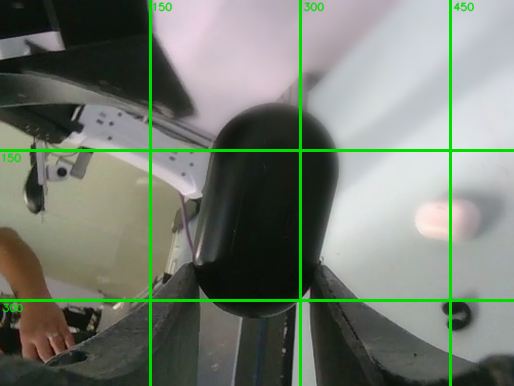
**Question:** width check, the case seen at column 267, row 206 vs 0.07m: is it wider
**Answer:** No

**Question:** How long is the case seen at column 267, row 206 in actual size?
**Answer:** 0.064m

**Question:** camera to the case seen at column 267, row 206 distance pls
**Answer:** 0.127m

